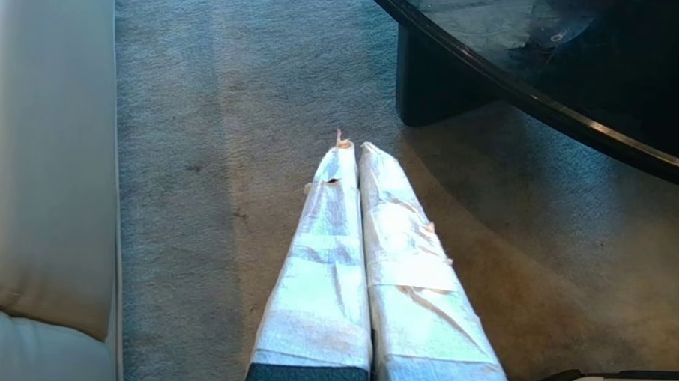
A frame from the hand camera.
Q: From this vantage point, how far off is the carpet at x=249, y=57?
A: Roughly 87.5 centimetres.
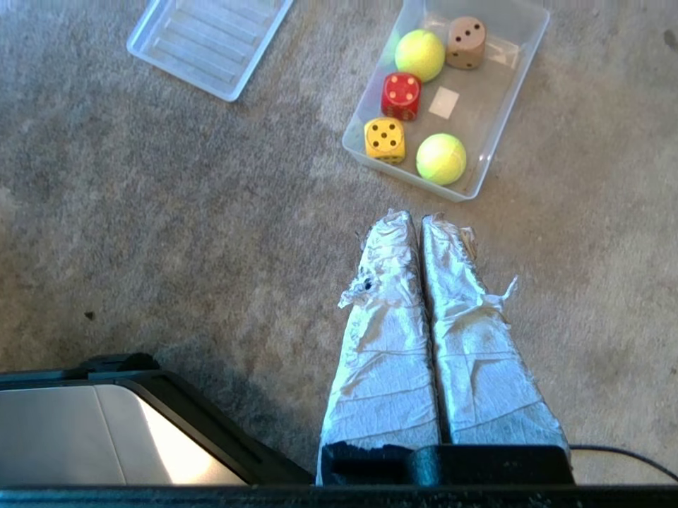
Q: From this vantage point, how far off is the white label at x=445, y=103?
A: Roughly 63.9 centimetres.
